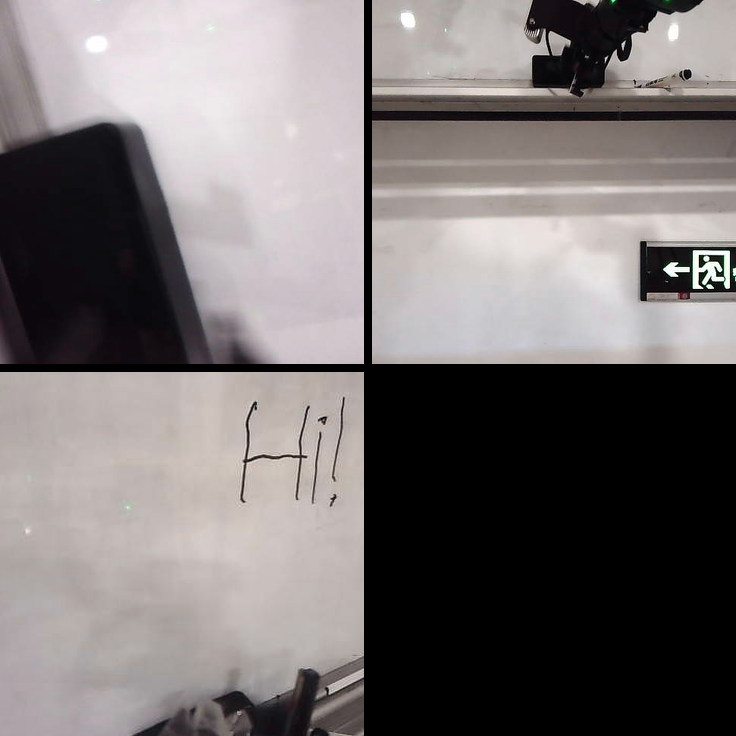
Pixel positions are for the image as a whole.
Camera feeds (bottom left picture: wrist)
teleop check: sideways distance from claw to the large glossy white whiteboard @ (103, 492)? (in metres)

Best guess: 0.088 m left.

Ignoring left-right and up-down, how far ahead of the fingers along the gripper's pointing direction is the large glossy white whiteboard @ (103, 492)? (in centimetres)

24.5 cm forward.

